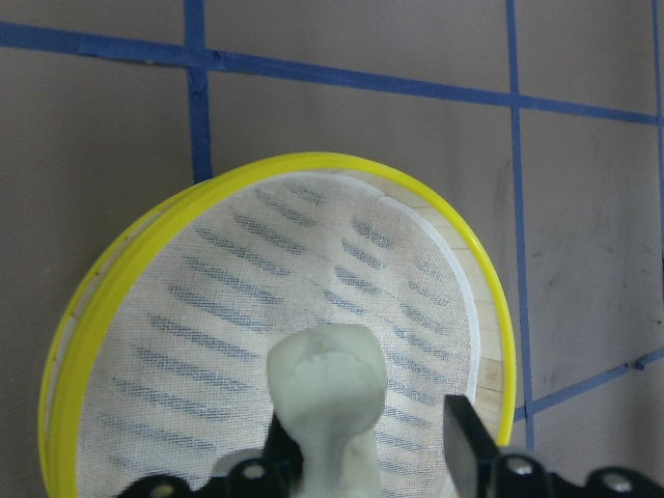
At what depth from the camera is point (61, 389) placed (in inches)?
5.93

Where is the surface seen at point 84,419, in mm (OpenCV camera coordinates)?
(-96, 66, 183)

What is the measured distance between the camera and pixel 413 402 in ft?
0.874

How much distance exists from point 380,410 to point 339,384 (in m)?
0.019

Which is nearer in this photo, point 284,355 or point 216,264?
point 284,355

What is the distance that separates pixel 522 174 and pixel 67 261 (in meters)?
0.308

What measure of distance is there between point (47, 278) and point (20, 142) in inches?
2.18

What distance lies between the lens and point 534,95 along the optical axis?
1.218 feet

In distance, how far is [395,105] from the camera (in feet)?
0.970

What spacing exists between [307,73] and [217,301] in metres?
0.134

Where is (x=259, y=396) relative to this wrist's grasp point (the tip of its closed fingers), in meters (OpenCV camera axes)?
(-0.047, 0.010, 0.060)

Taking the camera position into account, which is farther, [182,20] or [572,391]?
[572,391]

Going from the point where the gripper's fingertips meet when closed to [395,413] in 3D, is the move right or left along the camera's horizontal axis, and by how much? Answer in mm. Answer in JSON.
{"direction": "right", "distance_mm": 20}

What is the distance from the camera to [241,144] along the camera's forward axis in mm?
241

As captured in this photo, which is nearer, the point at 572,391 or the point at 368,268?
the point at 368,268

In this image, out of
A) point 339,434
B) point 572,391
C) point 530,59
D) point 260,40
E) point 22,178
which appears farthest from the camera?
point 572,391

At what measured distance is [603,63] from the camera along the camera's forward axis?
0.425m

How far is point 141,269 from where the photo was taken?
161mm

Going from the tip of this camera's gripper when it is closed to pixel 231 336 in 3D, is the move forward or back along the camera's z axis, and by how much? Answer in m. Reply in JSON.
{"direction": "forward", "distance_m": 0.052}

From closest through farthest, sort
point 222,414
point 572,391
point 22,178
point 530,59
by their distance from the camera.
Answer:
1. point 22,178
2. point 222,414
3. point 530,59
4. point 572,391

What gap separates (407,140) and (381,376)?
18.2cm

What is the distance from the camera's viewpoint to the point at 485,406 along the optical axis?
0.874 feet

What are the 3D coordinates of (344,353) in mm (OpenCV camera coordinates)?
(3, 34, 153)

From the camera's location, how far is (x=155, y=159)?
21.8 cm

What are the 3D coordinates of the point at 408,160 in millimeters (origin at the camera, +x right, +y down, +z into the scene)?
(45, -55, 301)

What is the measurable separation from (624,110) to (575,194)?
115 millimetres

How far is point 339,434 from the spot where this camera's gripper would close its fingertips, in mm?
14
